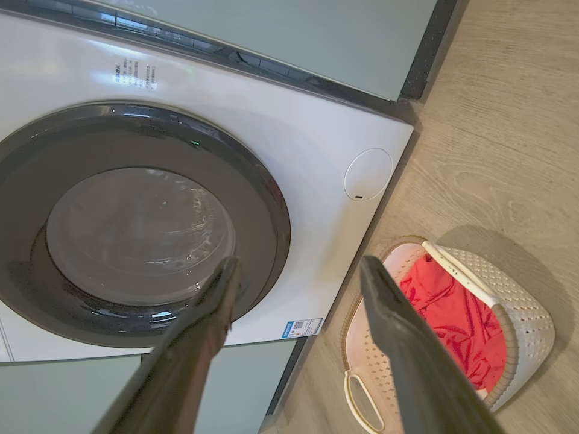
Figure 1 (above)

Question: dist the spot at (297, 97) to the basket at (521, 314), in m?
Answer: approximately 0.420 m

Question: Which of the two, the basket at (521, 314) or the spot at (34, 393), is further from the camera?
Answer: the spot at (34, 393)

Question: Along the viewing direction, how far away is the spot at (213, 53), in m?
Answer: approximately 0.428 m

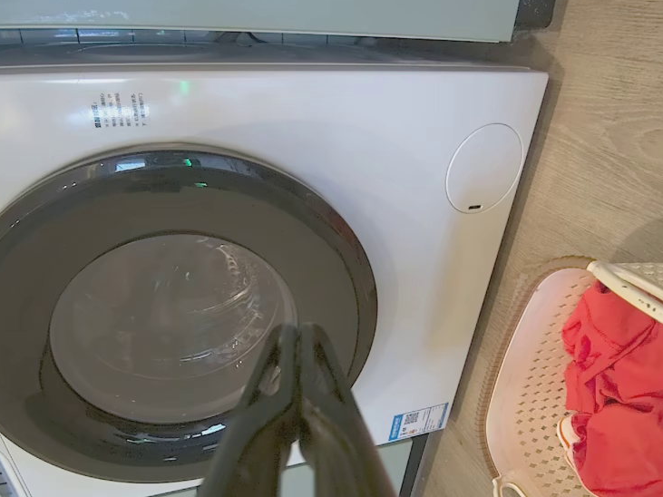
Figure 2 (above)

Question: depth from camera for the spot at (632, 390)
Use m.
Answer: approximately 0.428 m

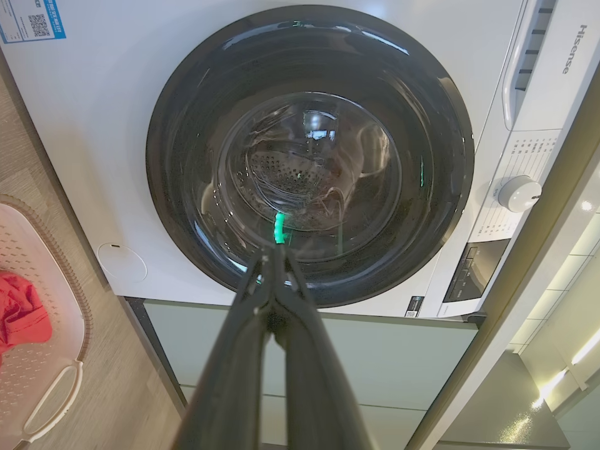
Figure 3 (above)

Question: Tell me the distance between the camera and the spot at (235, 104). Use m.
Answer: approximately 0.421 m

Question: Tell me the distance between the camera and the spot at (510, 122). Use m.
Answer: approximately 0.402 m

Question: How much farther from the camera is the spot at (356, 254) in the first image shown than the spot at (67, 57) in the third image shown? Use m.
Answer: 0.345 m

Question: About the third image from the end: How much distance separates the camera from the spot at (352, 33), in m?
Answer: approximately 0.467 m

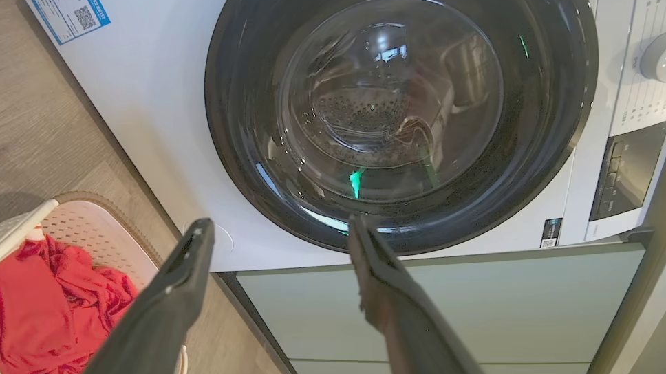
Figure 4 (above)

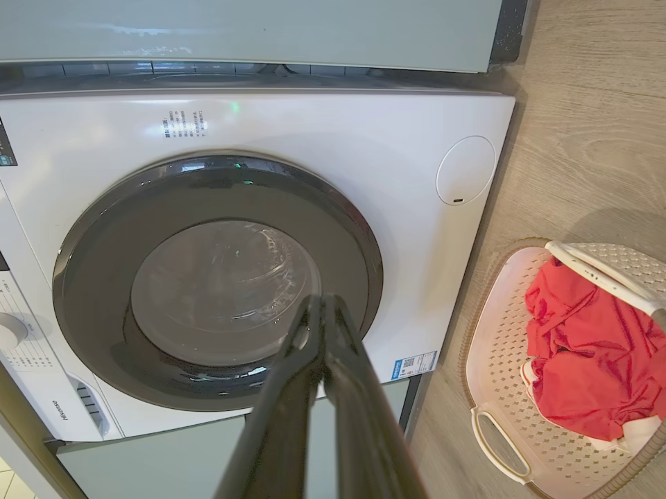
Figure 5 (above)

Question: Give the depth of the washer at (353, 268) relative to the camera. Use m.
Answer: approximately 0.556 m

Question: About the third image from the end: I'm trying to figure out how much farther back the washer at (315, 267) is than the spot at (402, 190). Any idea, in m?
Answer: approximately 0.101 m

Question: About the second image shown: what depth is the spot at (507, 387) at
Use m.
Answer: approximately 0.519 m

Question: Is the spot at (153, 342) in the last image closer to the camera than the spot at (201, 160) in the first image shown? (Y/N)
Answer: N

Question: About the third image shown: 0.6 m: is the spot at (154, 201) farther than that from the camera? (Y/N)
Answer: N

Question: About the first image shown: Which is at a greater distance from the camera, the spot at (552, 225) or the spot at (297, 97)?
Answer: the spot at (297, 97)

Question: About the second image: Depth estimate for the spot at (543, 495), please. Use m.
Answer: approximately 0.487 m

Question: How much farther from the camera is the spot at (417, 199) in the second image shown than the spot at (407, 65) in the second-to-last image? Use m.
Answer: 0.122 m

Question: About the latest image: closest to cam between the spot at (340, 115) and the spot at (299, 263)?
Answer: the spot at (340, 115)

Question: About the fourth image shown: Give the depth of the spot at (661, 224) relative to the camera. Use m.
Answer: approximately 0.548 m

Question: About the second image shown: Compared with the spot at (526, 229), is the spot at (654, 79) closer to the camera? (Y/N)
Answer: Y

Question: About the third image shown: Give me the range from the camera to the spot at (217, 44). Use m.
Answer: approximately 0.354 m

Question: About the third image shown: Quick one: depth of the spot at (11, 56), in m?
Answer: approximately 0.407 m

